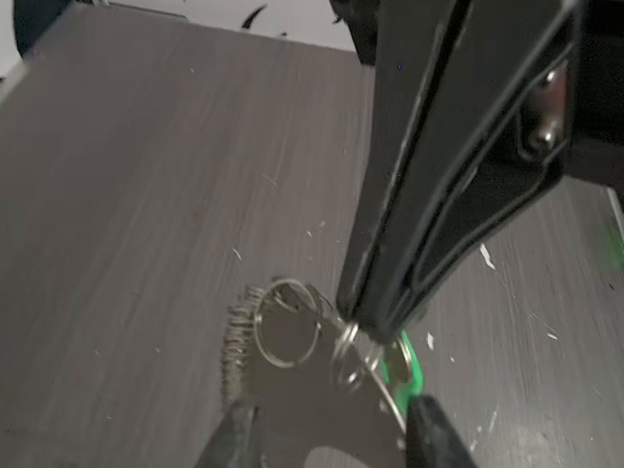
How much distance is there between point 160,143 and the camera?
0.534 meters

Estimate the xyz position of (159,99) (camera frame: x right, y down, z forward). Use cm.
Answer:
(-18.3, -15.5, 57.0)

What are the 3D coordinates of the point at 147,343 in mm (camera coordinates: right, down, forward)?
(-134, 80, 419)

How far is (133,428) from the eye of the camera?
1.269 feet

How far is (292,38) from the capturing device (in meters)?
0.724

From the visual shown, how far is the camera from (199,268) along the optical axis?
1.499 ft

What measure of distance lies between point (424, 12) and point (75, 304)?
0.410 metres

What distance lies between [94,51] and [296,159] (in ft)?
1.023

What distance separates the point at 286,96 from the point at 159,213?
0.214 metres

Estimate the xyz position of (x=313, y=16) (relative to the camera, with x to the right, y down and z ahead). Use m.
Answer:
(0.003, -0.311, 0.689)

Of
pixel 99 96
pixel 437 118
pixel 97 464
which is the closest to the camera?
pixel 437 118

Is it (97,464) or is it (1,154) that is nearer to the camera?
(97,464)

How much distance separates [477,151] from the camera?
102mm

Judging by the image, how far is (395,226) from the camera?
104 mm

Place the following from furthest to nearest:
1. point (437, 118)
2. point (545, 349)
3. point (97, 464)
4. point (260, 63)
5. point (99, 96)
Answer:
1. point (260, 63)
2. point (99, 96)
3. point (545, 349)
4. point (97, 464)
5. point (437, 118)

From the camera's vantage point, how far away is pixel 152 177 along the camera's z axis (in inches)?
20.00

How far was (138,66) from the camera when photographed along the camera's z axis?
598 mm

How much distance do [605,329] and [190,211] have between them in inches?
16.14

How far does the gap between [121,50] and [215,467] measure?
0.641 metres

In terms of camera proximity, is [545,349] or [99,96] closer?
[545,349]

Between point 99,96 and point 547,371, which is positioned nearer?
point 547,371

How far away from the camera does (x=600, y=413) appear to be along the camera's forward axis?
41.6cm
